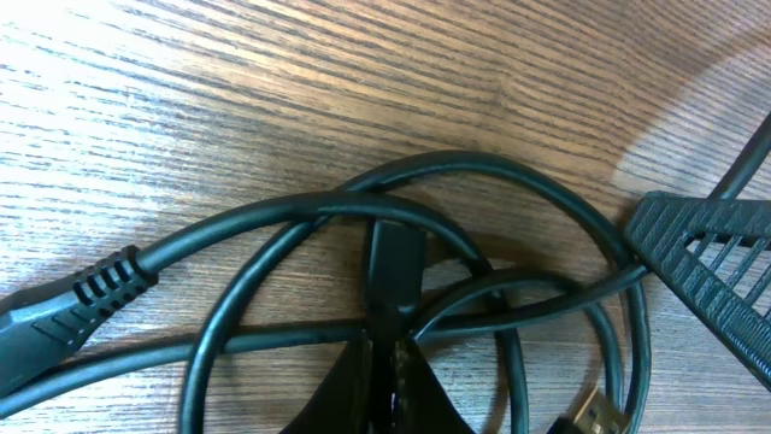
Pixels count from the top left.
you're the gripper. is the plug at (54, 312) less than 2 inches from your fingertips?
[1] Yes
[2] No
[2] No

